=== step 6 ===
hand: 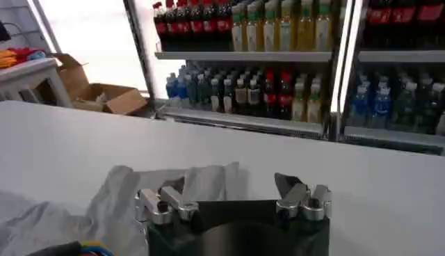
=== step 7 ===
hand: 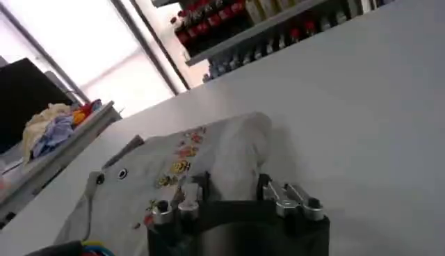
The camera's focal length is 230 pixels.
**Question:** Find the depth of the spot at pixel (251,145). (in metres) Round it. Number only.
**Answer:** 0.23

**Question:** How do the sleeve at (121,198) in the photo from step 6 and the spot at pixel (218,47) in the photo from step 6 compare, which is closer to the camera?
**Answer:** sleeve at (121,198) in the photo from step 6

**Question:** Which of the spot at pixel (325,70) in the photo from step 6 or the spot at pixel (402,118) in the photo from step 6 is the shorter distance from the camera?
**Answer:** spot at pixel (402,118) in the photo from step 6

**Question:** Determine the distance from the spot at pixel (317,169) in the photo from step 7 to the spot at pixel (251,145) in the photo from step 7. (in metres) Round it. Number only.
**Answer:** 0.07

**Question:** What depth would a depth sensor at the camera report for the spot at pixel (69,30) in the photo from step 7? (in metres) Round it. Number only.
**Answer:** 2.28

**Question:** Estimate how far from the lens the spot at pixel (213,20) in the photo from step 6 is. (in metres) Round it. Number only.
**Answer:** 1.06

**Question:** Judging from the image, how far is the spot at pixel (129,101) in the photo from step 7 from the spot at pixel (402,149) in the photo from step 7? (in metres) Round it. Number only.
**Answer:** 2.79

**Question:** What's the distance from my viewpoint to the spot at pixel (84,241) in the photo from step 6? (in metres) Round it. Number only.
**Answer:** 0.23

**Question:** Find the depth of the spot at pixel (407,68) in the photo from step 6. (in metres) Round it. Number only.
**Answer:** 1.00

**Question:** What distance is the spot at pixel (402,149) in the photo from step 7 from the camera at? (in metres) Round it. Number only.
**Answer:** 0.17

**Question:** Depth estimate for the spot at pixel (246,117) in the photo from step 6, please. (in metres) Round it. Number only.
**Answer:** 1.17

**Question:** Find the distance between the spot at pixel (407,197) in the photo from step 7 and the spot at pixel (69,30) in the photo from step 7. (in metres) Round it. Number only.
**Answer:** 2.90

